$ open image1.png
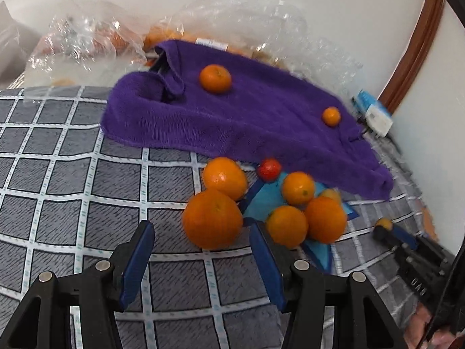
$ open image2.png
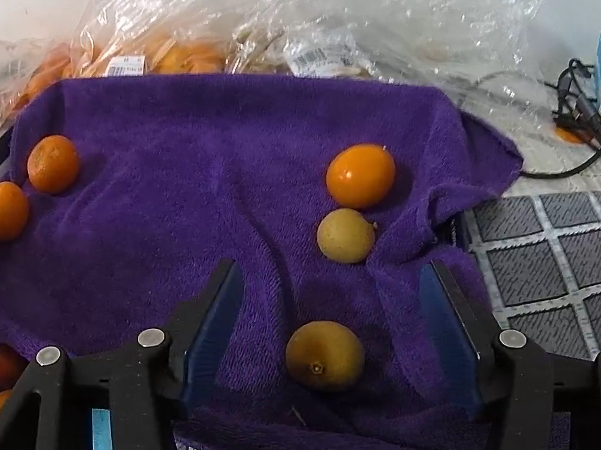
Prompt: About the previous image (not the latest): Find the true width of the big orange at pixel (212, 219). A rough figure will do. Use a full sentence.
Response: The width of the big orange at pixel (212, 219) is 4 centimeters.

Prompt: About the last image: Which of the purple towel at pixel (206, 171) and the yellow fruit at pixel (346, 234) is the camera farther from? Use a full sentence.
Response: Between the purple towel at pixel (206, 171) and the yellow fruit at pixel (346, 234), the greater distance from the camera belongs to the purple towel.

